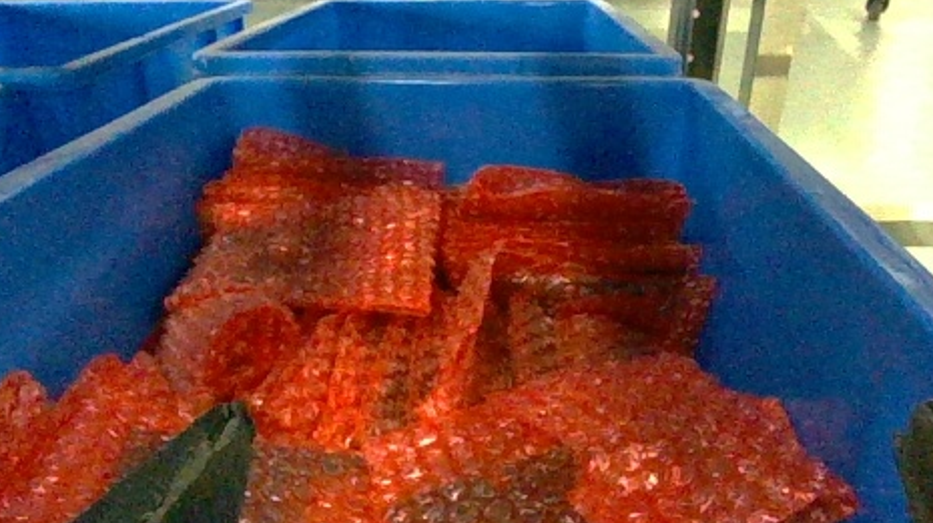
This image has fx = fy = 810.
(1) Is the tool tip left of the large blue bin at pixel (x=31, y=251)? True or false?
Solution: false
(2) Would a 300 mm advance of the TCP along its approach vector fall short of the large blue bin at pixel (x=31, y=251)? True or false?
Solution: false
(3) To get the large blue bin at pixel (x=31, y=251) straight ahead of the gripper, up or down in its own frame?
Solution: down
